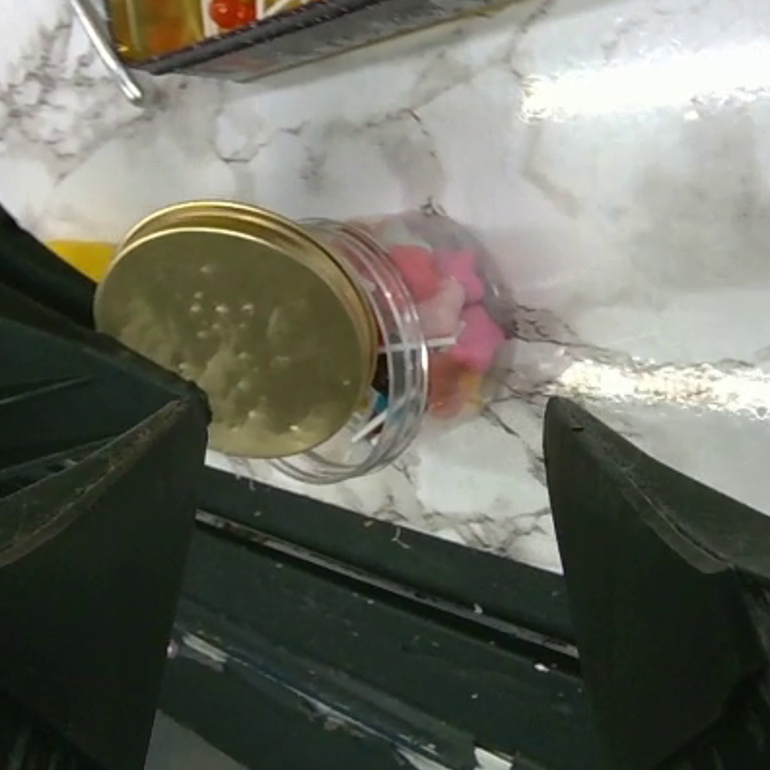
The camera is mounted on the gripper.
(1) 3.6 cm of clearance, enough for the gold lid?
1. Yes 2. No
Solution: 2.
